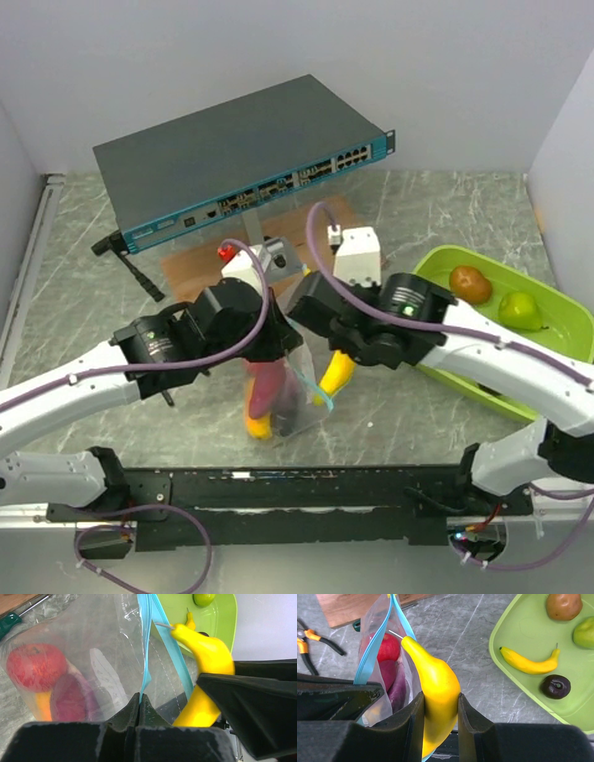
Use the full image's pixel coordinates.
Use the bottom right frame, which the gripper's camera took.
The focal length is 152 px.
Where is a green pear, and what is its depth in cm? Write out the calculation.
Pixel: (586, 633)
Opposite edges: (583, 620), (583, 647)
Span in the image = 647 − 620 = 27 px
True span ≈ 6.6 cm
Distance = focal length × true span / span in the image = 152 × 6.6 / 27 = 37.2 cm
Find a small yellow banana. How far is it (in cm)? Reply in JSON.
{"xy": [529, 664], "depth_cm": 37.3}
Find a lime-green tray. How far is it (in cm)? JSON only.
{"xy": [521, 633], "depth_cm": 39.8}
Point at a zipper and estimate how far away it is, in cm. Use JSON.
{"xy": [372, 653], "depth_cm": 14.8}
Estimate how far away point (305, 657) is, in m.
0.359
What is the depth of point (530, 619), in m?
0.396
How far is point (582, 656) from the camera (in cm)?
41.3
